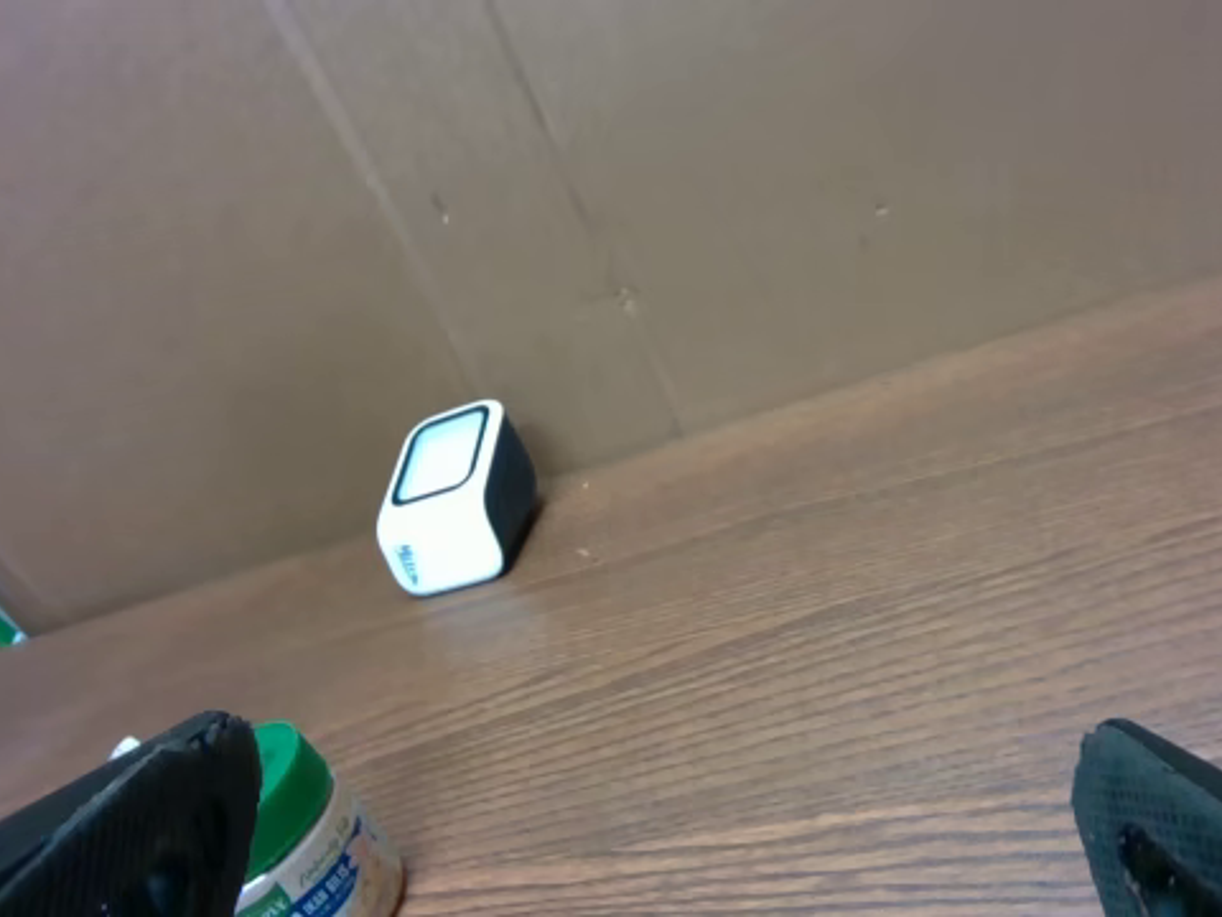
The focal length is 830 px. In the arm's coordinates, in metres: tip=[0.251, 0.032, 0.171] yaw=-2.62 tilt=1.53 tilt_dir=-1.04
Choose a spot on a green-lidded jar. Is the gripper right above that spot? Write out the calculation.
Green-lidded jar: at (322, 867)
Going straight down, the gripper lands: below the picture
Gap right in the picture ≈ -0.205 m
Gap up in the picture ≈ 0.137 m
Picture right, in the arm's axes = (cos(yaw), sin(yaw)) = (cos(-2.62), sin(-2.62)) = (-0.867, -0.498)
Picture up, in the arm's axes = (-sin(yaw), cos(yaw)) = (0.498, -0.867)
Move = gap right * picture right + gap up * picture up = -0.205 * (-0.867, -0.498) + 0.137 * (0.498, -0.867) = (0.246, -0.017) m
New position = tip + move = (0.251, 0.032) + (0.246, -0.017) = (0.497, 0.015) m
Distance to move = sqrt(0.246^2 + (-0.017)^2) = 0.247 m
Lined up (within 0.02 m)? 0.247 >= 0.02, so no
